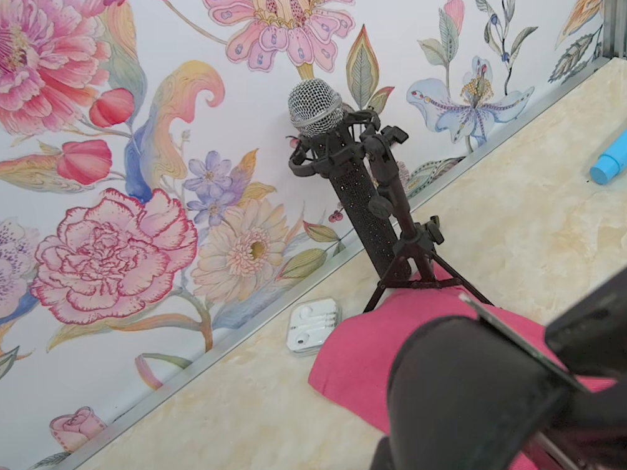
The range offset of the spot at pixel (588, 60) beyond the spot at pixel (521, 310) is 0.223 m.
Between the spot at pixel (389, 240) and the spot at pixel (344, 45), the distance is 0.209 m.
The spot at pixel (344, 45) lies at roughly 0.463 m from the camera.
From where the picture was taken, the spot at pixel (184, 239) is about 0.503 m away.
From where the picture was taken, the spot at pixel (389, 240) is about 0.431 m away.
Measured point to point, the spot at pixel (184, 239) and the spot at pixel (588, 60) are 0.666 m apart.
